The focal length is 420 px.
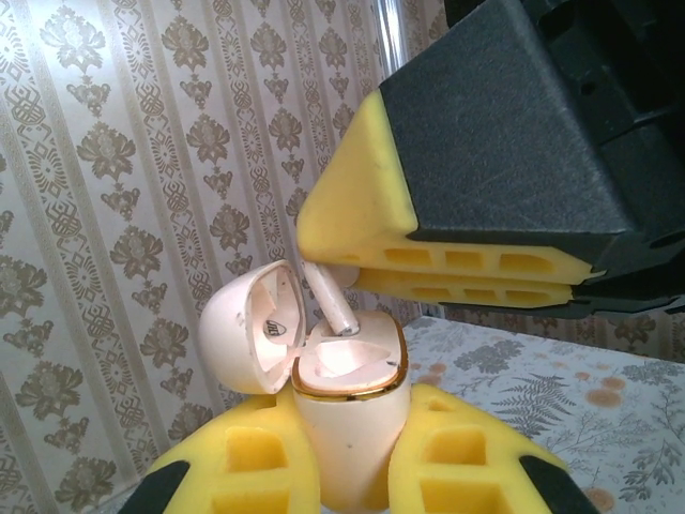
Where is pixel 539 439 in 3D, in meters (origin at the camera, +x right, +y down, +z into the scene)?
(0.232, 0.217, 0.494)

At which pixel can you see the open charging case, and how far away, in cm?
(353, 455), 7.0 cm

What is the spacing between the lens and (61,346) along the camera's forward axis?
51.5 cm

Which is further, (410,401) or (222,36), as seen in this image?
(222,36)

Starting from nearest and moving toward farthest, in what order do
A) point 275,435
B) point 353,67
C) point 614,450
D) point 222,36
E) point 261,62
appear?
1. point 275,435
2. point 614,450
3. point 222,36
4. point 261,62
5. point 353,67

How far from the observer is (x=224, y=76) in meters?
0.637

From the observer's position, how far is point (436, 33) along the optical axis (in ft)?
2.580

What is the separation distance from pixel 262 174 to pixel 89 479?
1.625 ft

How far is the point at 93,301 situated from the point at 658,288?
1.964ft

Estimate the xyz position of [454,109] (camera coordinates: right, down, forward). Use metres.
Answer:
(0.021, -0.028, 0.079)

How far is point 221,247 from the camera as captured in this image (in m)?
0.648

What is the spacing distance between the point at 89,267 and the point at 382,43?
679mm

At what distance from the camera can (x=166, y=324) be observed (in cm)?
59.8

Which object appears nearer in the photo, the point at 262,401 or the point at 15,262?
the point at 262,401

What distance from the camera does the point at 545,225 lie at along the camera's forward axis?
0.067m

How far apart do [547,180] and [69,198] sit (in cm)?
58.7

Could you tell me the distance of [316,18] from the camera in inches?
29.15

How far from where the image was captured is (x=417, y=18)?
811 millimetres

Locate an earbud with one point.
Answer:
(334, 303)
